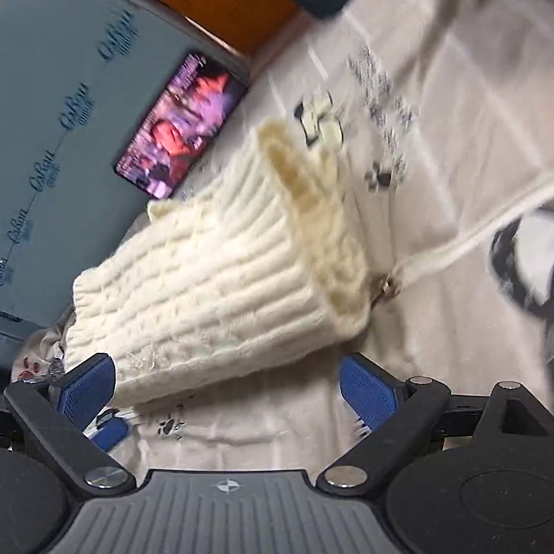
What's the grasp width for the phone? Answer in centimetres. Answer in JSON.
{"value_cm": 7.2}
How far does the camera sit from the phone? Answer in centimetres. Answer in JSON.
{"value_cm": 38.4}
